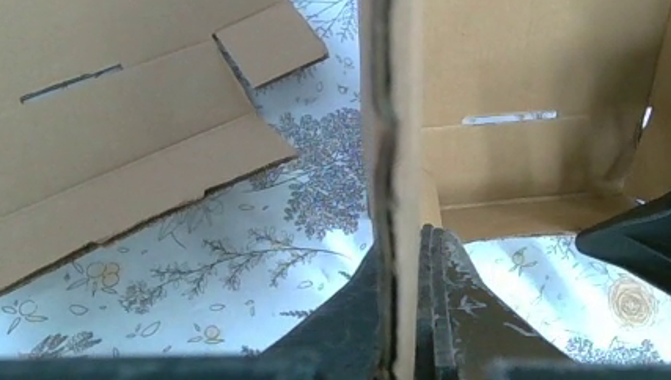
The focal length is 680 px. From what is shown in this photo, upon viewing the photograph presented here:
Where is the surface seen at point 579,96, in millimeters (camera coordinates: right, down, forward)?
(143, -55, 379)

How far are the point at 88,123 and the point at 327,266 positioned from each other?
0.165 metres

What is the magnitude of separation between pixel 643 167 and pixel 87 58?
1.166 feet

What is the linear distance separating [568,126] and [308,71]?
0.590 feet

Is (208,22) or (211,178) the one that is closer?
(211,178)

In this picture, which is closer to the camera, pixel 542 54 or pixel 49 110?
pixel 542 54

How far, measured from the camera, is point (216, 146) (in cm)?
42.6

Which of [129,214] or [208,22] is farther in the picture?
[208,22]

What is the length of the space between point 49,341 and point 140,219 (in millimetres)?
77

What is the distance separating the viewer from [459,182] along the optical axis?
1.367ft

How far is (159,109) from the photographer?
0.433 meters

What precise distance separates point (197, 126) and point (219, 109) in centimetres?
1.8

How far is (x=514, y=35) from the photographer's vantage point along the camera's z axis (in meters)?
0.347

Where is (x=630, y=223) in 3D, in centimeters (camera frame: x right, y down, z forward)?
(15.7, 1.8, 34.2)

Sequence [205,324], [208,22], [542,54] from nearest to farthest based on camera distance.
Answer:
[542,54], [205,324], [208,22]

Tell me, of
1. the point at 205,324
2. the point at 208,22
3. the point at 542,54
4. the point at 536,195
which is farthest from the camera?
the point at 208,22

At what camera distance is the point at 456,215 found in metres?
0.426

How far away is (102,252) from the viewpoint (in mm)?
399

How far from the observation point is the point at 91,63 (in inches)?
17.24

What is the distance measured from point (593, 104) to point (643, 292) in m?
0.154

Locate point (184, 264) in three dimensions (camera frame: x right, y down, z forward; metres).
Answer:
(-0.084, 0.042, 0.404)

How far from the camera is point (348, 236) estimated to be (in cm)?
42.7

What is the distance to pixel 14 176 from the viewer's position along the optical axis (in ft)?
1.325
